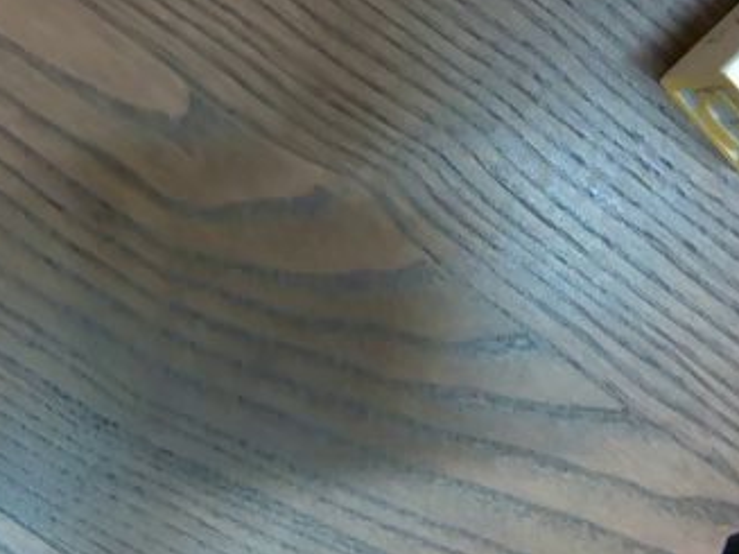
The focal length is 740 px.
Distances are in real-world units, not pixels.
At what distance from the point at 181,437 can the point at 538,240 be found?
10.3cm

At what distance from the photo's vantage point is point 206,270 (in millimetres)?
180

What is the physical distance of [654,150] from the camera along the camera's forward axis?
180 mm

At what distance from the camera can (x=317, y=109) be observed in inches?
6.87

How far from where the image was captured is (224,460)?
188mm

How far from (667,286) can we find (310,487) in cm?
10.4

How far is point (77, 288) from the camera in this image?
0.586 feet

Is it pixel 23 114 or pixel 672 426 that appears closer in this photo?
pixel 23 114

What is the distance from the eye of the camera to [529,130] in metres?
0.178

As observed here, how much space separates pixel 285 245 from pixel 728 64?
10.0 centimetres

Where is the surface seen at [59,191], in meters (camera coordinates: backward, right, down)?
(-0.174, -0.075, -0.021)

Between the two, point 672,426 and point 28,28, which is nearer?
point 28,28

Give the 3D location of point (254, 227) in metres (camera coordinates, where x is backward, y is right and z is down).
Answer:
(-0.178, -0.028, -0.012)

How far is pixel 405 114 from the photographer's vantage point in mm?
175

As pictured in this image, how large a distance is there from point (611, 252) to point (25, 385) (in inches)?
5.95

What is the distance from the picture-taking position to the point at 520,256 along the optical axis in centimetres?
18.3

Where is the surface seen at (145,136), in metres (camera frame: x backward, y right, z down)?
(-0.173, -0.054, -0.033)

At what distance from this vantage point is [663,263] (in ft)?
0.607

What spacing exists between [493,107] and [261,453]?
10.4 centimetres

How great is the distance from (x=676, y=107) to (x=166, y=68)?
4.71 inches
